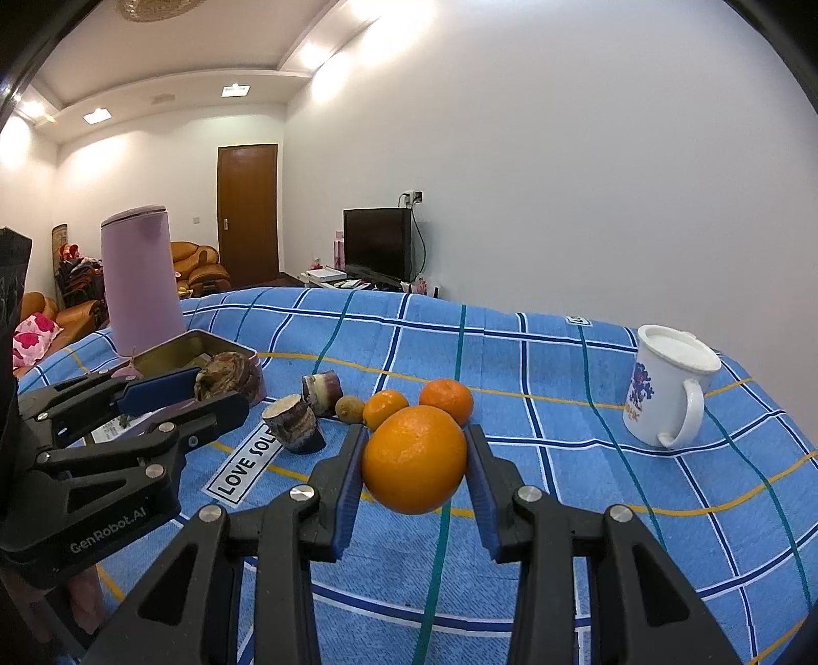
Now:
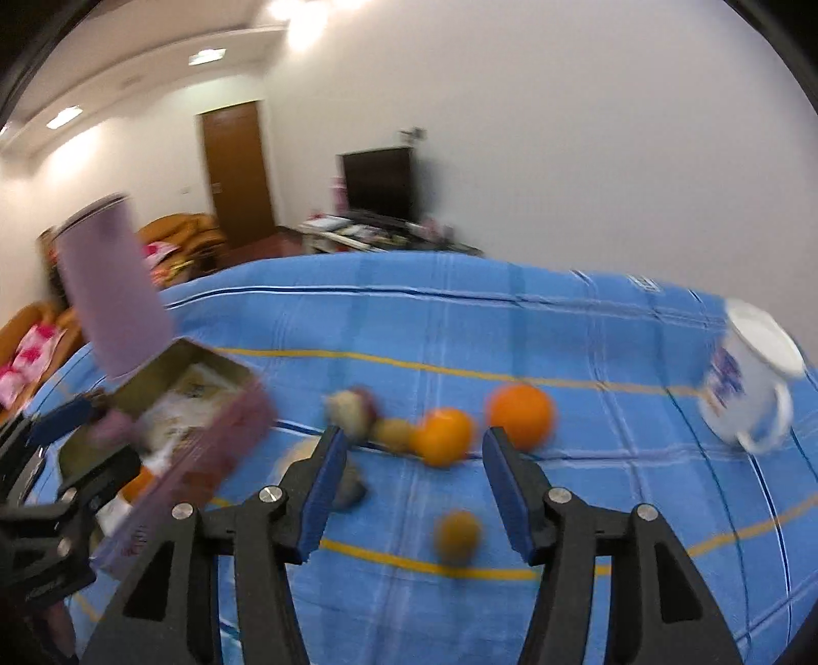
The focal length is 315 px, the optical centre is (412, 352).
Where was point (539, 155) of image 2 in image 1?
[524, 222]
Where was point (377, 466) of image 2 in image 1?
[334, 430]
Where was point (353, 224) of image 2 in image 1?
[349, 278]
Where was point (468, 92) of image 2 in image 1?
[466, 159]
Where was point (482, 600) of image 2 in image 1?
[398, 523]
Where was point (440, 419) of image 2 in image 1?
[384, 396]
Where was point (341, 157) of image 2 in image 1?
[346, 212]
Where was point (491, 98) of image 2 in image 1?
[486, 167]
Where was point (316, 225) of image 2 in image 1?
[316, 276]
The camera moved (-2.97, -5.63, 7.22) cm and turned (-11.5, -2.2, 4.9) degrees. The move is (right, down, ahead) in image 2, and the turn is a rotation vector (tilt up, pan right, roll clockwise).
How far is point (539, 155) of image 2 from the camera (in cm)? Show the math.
Same point in image 1: (524, 222)
Lens distortion: too large to triangulate
Depth ≈ 102.1 cm
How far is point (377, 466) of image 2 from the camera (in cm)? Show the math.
Same point in image 1: (334, 430)
Lens distortion: small
Without the rotation = (334, 430) rotated by (11.5, 2.2, -4.9) degrees = (353, 371)
Disparity in y = 371 - 466 = -95 px
Pixels from centre = 371 - 352 = 19 px
Depth = (focal length × move down - pixels from centre × move ahead) / disparity = (315 × (-5.63) - 19 × 7.22) / (-95) = (-1773.45 - 137.18) / (-95) = -1910.63 / (-95) = 20.1 cm
